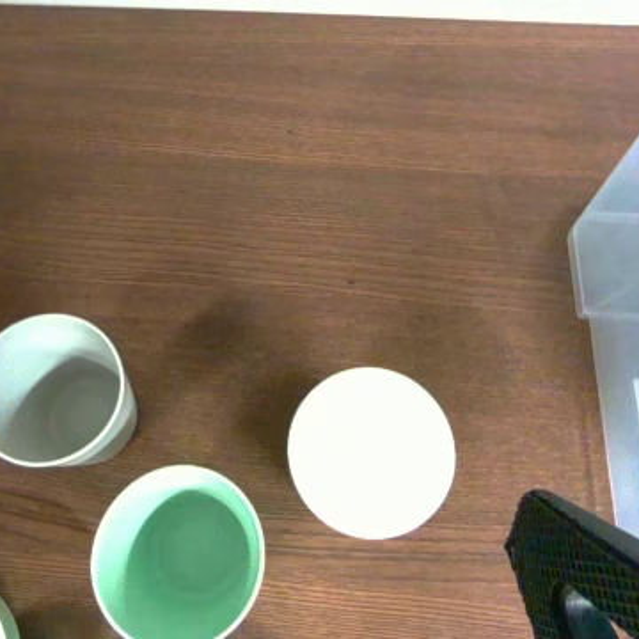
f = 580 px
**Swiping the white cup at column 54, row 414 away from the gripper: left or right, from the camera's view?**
left

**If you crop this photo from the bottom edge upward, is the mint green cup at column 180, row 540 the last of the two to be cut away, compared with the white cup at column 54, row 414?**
no

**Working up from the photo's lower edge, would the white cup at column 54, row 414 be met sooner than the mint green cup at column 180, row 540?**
no

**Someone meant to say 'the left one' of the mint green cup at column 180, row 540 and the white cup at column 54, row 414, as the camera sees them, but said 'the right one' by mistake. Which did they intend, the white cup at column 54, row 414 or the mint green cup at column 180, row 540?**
the white cup

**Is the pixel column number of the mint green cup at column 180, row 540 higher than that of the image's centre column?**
no

